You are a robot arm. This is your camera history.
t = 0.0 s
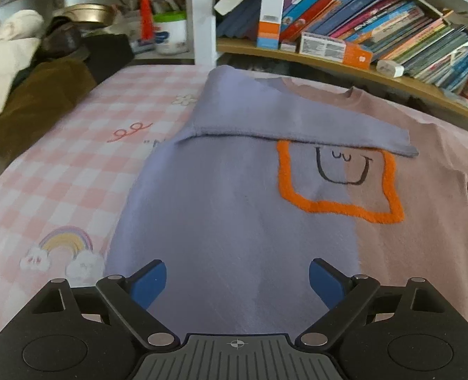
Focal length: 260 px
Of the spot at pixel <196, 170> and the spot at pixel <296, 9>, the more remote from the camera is the spot at pixel <296, 9>.
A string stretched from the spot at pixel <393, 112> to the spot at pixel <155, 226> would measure 39.6 centimeters.
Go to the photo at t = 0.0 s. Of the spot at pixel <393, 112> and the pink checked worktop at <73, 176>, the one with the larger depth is the spot at pixel <393, 112>.
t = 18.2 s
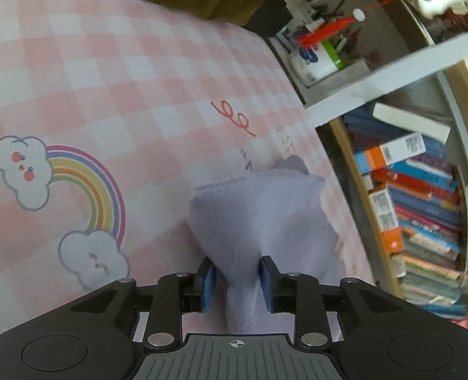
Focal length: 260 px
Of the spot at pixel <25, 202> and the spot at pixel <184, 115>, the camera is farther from the spot at pixel <184, 115>.
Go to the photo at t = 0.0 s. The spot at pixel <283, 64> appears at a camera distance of 57.0 centimeters.
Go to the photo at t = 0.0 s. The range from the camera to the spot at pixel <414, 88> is 41.2 centimeters.
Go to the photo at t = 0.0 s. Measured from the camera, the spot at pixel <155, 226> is 20.4 centimeters away.
